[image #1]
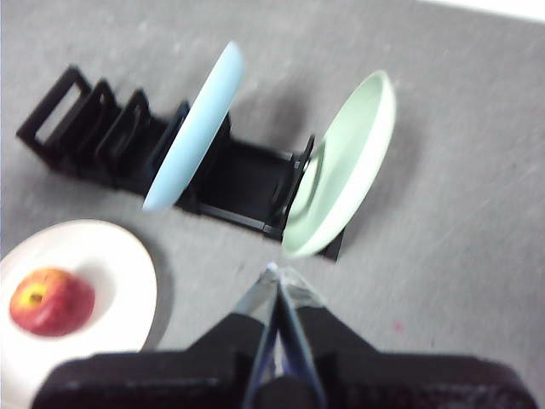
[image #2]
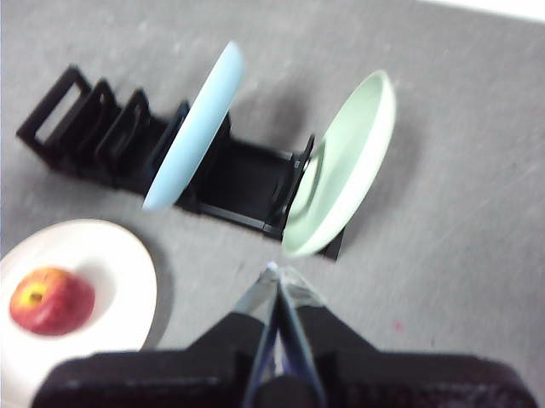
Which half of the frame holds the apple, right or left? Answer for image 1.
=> Left
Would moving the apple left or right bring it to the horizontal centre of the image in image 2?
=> Right
